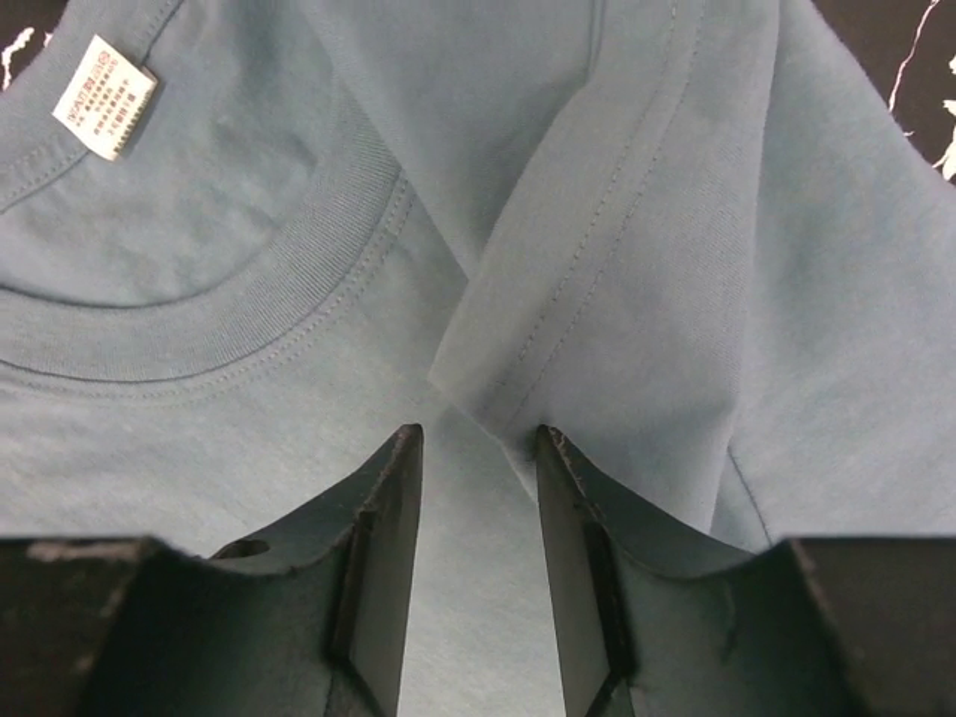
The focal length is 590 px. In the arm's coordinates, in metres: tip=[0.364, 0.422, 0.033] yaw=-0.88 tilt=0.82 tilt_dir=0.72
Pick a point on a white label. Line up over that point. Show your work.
White label: at (100, 105)
Spot straight below the gripper: (478, 436)
Gap right in the picture: about -0.098 m
Gap up in the picture: about 0.089 m
Picture right, in the arm's axes = (cos(yaw), sin(yaw)) = (cos(-0.88), sin(-0.88)) = (0.637, -0.771)
Picture up, in the arm's axes = (-sin(yaw), cos(yaw)) = (0.771, 0.637)
Move = gap right * picture right + gap up * picture up = -0.098 * (0.637, -0.771) + 0.089 * (0.771, 0.637) = (0.006, 0.132) m
New position = tip + move = (0.364, 0.422) + (0.006, 0.132) = (0.370, 0.554) m
Distance to move = sqrt(0.006^2 + 0.132^2) = 0.132 m
Lined up already (within 0.02 m)? 0.132 >= 0.02, so no
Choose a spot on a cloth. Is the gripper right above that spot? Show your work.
Cloth: at (646, 227)
Spot straight below the gripper: (478, 436)
Gap right in the picture: about 0.045 m
Gap up in the picture: about 0.054 m
Picture right, in the arm's axes = (cos(yaw), sin(yaw)) = (cos(-0.88), sin(-0.88)) = (0.637, -0.771)
Picture up, in the arm's axes = (-sin(yaw), cos(yaw)) = (0.771, 0.637)
Move = gap right * picture right + gap up * picture up = 0.045 * (0.637, -0.771) + 0.054 * (0.771, 0.637) = (0.070, 0.000) m
New position = tip + move = (0.364, 0.422) + (0.070, 0.000) = (0.434, 0.422) m
Distance to move = sqrt(0.070^2 + 0.000^2) = 0.070 m
Lined up (within 0.02 m)? 0.070 >= 0.02, so no
